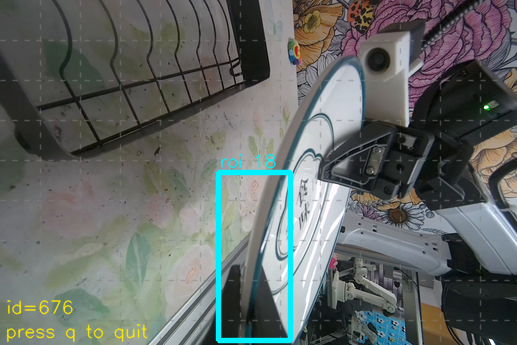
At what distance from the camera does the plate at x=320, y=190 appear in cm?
17.5 cm.
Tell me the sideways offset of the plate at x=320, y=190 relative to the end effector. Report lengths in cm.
6.9 cm to the right.
